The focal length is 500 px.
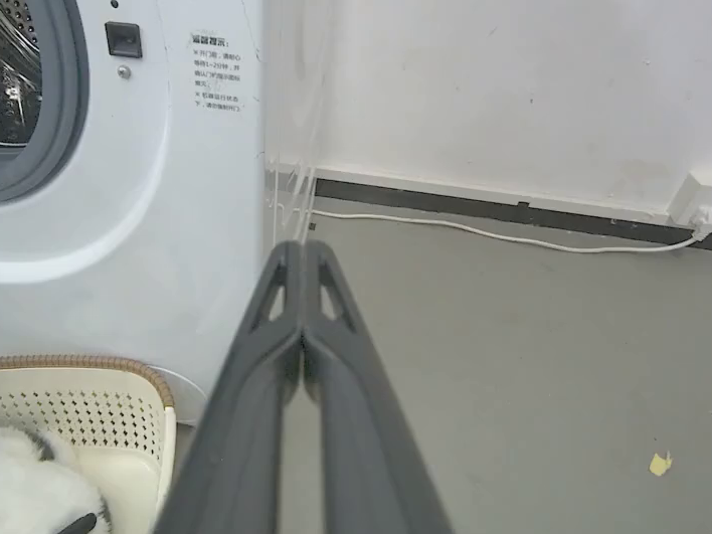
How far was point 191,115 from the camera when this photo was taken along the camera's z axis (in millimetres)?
307

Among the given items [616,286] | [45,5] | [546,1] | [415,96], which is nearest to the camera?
[45,5]

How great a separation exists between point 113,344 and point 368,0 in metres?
0.617

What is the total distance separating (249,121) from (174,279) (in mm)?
174

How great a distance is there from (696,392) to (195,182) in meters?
0.780

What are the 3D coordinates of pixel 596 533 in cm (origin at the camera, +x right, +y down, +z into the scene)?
(27.0, 30.1, 61.2)

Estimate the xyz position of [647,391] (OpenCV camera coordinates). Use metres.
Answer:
(0.411, 0.175, 0.768)

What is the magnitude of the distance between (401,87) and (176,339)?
1.892 feet

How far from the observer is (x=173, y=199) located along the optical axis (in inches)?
13.96

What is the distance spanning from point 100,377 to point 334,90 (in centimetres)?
59.0

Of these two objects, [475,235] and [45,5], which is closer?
[45,5]

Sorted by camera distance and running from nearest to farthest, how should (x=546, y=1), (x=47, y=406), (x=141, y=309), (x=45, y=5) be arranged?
1. (x=45, y=5)
2. (x=141, y=309)
3. (x=47, y=406)
4. (x=546, y=1)

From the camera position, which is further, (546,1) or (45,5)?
(546,1)

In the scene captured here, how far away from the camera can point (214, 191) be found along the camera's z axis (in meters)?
0.347

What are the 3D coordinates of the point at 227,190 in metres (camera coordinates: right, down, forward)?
(-0.094, -0.056, 0.345)

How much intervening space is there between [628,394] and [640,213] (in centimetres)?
37.2

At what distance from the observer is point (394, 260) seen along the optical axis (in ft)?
2.926

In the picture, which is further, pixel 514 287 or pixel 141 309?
pixel 514 287

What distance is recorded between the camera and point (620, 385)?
2.519 ft

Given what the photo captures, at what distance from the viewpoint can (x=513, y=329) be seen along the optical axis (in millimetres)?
816

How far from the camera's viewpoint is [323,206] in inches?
38.32

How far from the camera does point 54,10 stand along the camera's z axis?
27.9cm

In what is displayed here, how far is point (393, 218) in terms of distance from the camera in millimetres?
963
